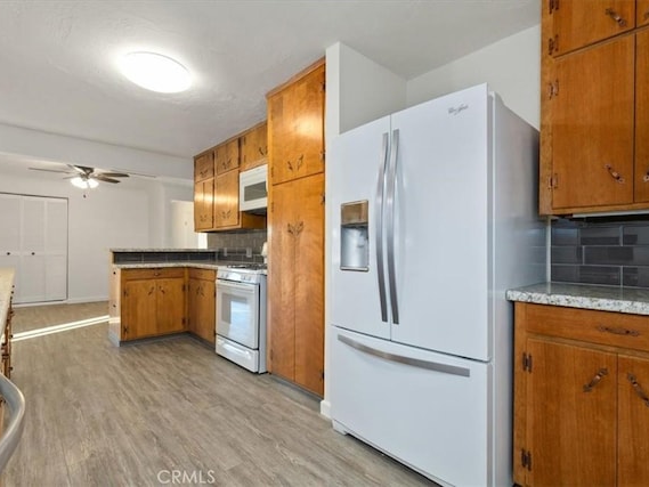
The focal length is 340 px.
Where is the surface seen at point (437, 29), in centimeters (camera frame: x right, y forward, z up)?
(72, 220, 137)

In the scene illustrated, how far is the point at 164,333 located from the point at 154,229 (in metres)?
4.10

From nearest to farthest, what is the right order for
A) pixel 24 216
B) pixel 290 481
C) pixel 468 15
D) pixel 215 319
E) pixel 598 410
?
pixel 598 410 → pixel 290 481 → pixel 468 15 → pixel 215 319 → pixel 24 216

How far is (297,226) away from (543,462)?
1.96 m

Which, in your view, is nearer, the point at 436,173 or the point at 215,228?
the point at 436,173

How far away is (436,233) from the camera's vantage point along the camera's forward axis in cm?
159

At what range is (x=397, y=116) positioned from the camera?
1759 millimetres

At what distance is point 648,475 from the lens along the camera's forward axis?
1257 millimetres

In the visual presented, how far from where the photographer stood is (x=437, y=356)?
1.58m

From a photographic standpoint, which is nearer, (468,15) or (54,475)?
(54,475)

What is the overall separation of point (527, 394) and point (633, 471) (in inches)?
15.3

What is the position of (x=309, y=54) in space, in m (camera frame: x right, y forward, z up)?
(-0.11, 2.45, 1.36)

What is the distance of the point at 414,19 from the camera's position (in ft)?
6.90

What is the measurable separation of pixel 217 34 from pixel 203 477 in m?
2.58

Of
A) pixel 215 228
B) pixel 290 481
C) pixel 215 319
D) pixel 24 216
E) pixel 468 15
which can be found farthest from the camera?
pixel 24 216

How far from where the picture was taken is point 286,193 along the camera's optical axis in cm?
276

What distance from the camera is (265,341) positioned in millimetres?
3039

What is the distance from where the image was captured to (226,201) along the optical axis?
4305 mm

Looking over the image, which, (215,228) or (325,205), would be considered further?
(215,228)

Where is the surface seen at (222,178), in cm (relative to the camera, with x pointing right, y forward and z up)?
(-132, 441, 84)

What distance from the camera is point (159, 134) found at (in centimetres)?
409

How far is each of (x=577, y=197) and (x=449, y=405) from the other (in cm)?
114

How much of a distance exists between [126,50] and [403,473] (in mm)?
3122
